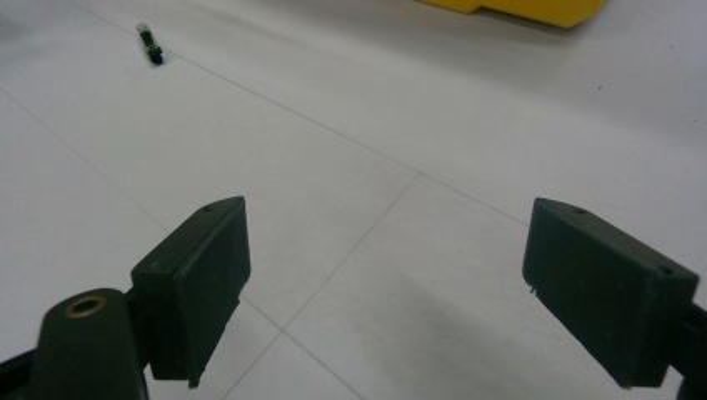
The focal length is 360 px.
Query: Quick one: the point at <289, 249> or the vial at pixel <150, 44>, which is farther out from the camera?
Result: The vial at pixel <150, 44>.
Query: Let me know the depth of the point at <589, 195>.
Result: 162 mm.
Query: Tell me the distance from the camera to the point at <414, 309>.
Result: 136 mm.
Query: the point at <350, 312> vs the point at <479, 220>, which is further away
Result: The point at <479, 220>.
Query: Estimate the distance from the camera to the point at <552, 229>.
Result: 85 mm.
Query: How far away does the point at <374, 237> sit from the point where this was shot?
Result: 157 mm.
